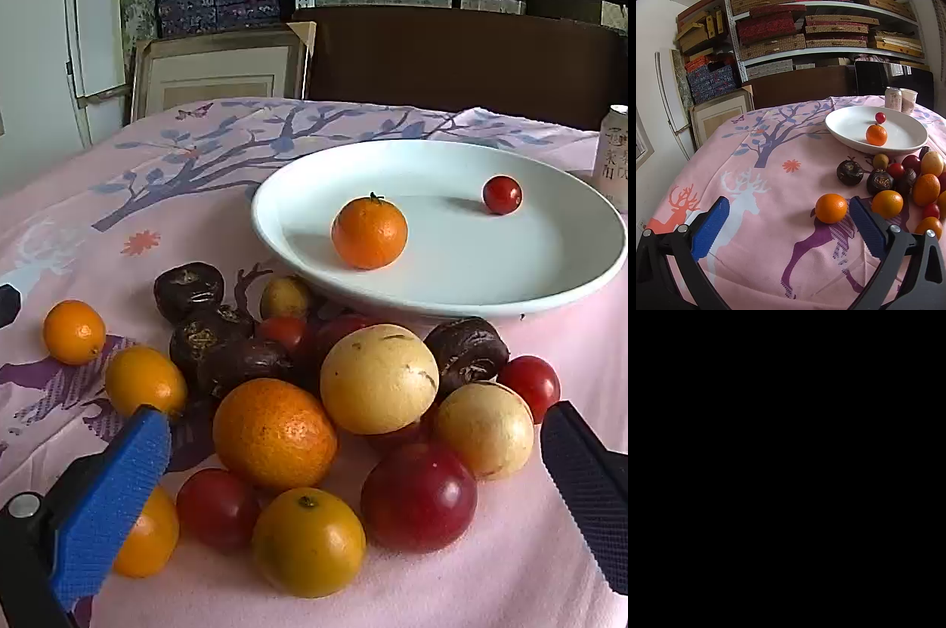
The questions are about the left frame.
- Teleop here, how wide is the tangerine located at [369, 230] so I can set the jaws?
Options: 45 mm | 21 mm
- 45 mm
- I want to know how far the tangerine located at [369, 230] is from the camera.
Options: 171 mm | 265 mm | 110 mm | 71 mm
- 265 mm
